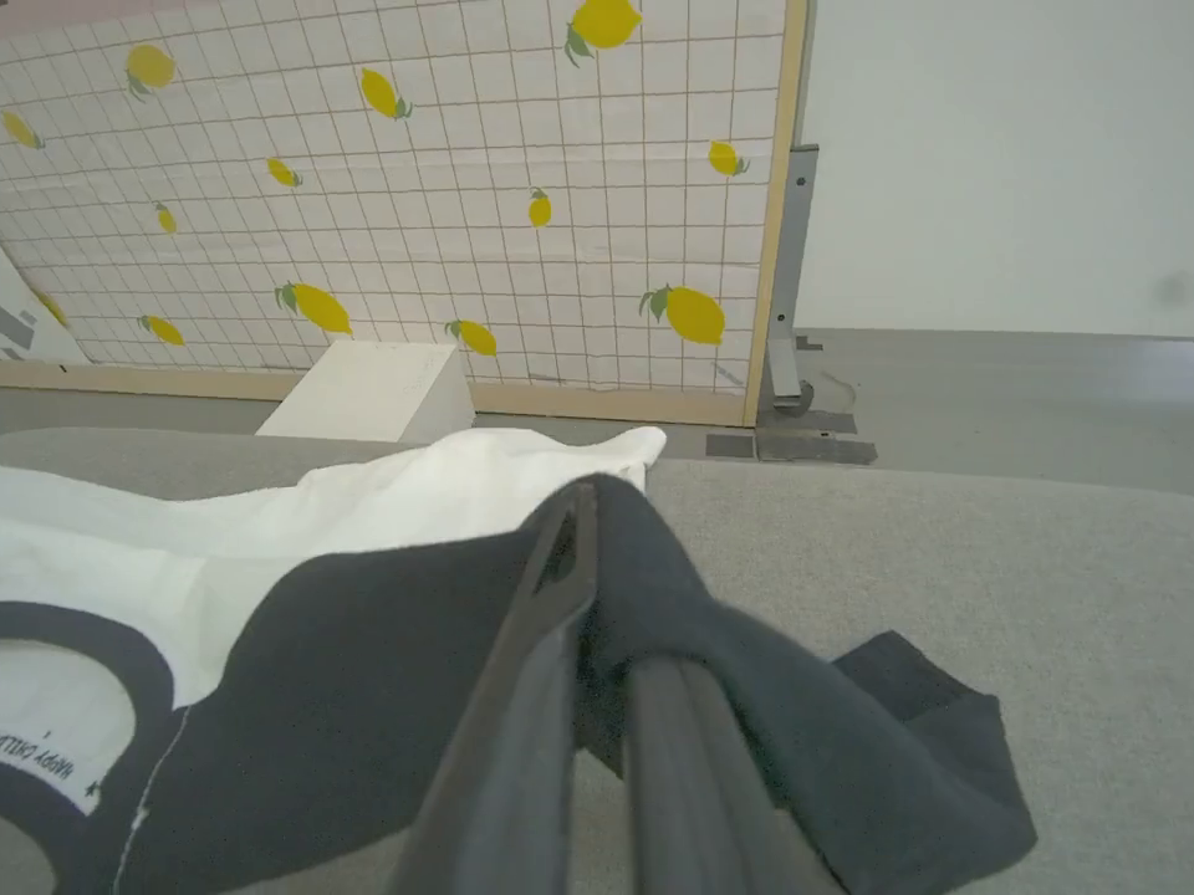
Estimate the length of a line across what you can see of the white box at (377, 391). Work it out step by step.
True size ≈ 27.0 cm
Endpoints: (293, 388), (470, 396)
Apparent size = √((470 - 293)² + (396 - 388)²) = 177 px
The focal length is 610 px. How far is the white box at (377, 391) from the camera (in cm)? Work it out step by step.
Depth = focal length · true size / apparent size = 610 · 27.0 / 177 = 93.1 cm
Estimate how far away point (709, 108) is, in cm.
68.2
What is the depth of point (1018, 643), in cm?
29.9
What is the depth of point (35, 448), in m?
0.534
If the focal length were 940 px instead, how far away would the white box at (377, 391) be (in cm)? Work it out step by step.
Depth = focal length · true size / apparent size = 940 · 27.0 / 177 = 143.4 cm
